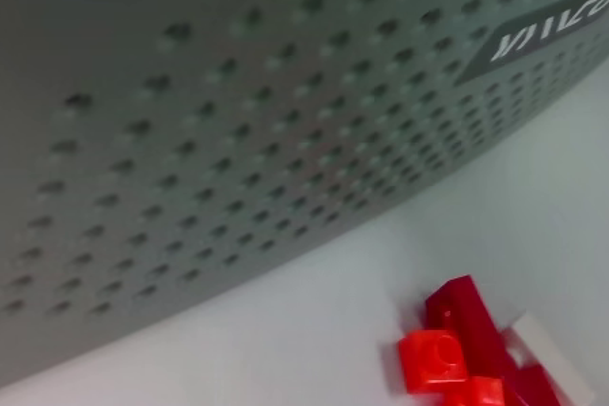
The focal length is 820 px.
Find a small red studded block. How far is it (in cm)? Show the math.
Pixel: (430, 352)
Edge pixels: (426, 330), (439, 392)
Apparent size = √((439 - 426)² + (392 - 330)²) = 63 px
True size ≈ 1.7 cm
Depth = focal length × true size / apparent size = 820 × 1.7 / 63 = 22.1 cm
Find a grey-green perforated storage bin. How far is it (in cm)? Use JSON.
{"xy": [240, 19], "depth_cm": 10.4}
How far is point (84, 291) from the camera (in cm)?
15.3
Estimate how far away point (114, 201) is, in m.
0.128
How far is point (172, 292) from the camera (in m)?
0.185
